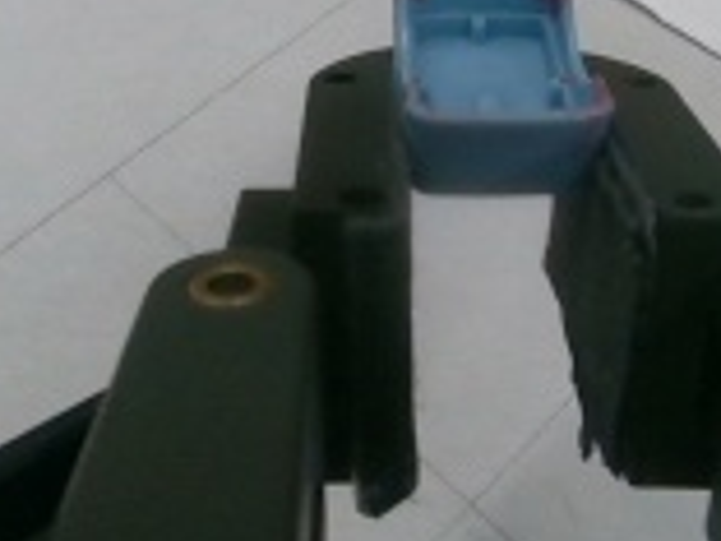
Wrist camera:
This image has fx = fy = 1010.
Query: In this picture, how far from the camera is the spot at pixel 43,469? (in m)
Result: 0.073m
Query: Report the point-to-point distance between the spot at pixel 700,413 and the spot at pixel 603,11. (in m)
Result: 0.142m
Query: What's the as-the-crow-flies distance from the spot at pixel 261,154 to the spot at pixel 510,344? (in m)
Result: 0.061m
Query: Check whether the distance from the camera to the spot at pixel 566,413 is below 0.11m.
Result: no
